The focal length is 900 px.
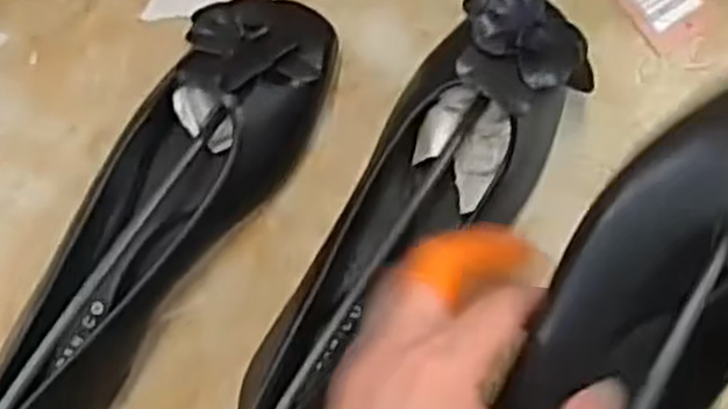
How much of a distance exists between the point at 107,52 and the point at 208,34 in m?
0.08

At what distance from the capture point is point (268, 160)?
43.1cm

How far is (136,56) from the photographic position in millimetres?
474

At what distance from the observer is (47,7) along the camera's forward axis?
0.48m

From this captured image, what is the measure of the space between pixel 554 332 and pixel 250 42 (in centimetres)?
19.2

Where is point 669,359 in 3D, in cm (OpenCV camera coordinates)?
(10.6, 5.4, 30.6)

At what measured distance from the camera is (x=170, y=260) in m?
0.41

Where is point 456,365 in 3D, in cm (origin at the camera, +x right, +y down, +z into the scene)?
(3.2, 5.5, 30.5)

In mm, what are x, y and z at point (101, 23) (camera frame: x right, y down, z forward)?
(-136, -94, 475)

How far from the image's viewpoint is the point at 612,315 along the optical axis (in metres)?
0.32

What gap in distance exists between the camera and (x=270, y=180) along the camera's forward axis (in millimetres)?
440

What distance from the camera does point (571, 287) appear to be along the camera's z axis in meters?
0.32

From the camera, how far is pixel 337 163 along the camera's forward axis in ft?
1.47

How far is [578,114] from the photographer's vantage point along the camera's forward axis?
1.451 ft
